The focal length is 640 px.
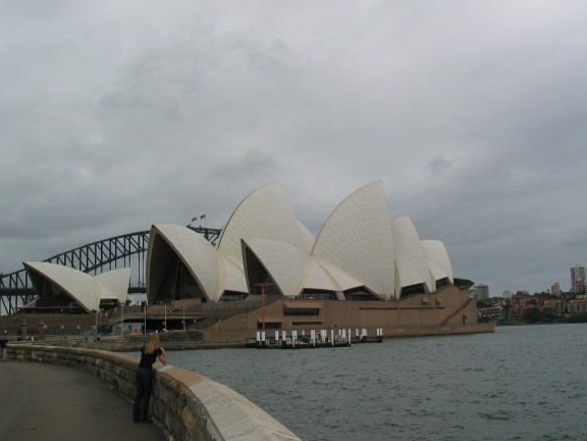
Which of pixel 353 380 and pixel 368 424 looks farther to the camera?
pixel 353 380

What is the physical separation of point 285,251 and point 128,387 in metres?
65.1

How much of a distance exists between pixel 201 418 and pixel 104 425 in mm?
3656

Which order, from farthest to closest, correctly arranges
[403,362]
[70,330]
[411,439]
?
[70,330], [403,362], [411,439]

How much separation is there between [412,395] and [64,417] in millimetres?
15906

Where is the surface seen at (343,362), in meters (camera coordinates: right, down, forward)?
(3.33, 9.39, 41.69)

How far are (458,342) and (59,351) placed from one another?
56528mm

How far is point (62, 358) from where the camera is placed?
21.9 metres

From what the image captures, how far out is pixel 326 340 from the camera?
70270 mm

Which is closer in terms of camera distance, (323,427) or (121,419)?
(121,419)

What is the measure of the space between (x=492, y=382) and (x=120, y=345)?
123ft

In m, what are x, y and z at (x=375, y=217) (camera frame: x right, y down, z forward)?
(10.24, -0.29, 79.06)

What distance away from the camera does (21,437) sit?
7775 mm

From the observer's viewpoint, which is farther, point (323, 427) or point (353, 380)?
point (353, 380)

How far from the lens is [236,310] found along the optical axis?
72.5 metres

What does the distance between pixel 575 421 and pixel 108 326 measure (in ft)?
210

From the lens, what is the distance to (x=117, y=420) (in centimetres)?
883

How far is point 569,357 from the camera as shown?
42.8 meters

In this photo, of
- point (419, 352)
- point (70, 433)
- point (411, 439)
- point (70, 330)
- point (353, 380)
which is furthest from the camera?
point (70, 330)

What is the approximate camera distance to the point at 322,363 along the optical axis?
1630 inches

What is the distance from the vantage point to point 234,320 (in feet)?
233

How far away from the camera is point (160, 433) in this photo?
7740 mm

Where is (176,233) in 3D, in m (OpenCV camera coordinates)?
(-14.24, 1.59, 78.21)
